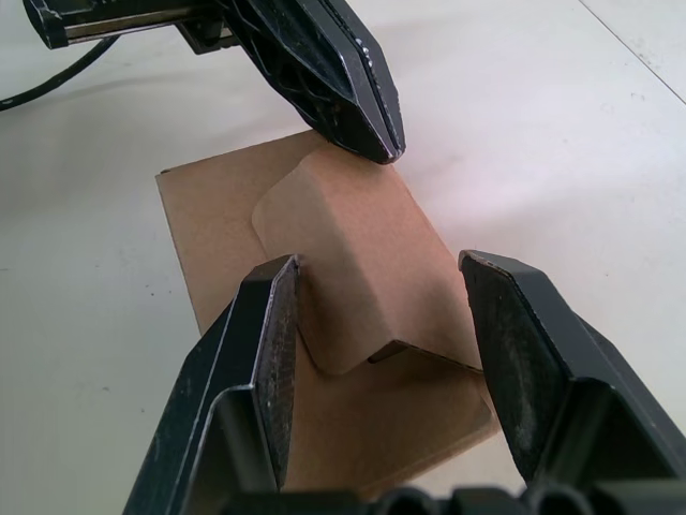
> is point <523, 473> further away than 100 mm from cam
Nope.
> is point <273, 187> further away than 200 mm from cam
Nope.
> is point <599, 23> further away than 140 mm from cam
Yep.
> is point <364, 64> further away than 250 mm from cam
Nope.
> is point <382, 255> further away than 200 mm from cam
Nope.
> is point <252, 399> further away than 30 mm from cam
Yep.
